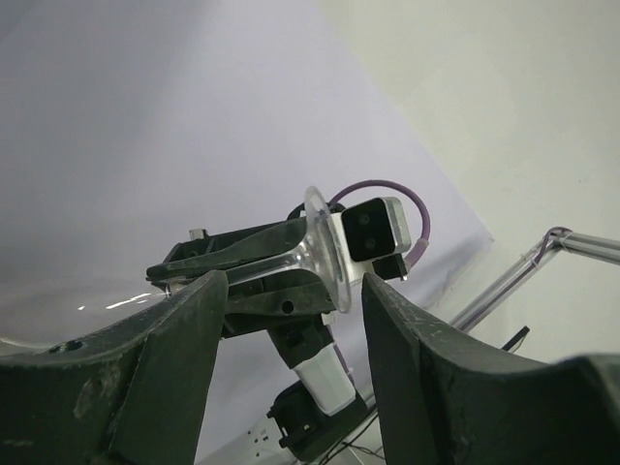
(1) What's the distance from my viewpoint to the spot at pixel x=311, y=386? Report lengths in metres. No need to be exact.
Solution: From the lens, the spot at pixel x=311, y=386 is about 0.47 metres away.
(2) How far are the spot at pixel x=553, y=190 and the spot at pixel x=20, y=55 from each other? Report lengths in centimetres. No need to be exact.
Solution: The estimated distance from the spot at pixel x=20, y=55 to the spot at pixel x=553, y=190 is 118 centimetres.
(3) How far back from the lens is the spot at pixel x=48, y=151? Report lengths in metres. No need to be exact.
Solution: The spot at pixel x=48, y=151 sits 0.72 metres from the camera.
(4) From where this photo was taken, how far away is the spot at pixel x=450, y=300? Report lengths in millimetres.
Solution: The spot at pixel x=450, y=300 appears at a camera distance of 922 millimetres.
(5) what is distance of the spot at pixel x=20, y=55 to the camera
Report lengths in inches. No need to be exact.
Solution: The depth of the spot at pixel x=20, y=55 is 27 inches.
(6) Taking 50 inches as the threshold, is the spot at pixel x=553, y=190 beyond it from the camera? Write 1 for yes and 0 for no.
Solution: 0
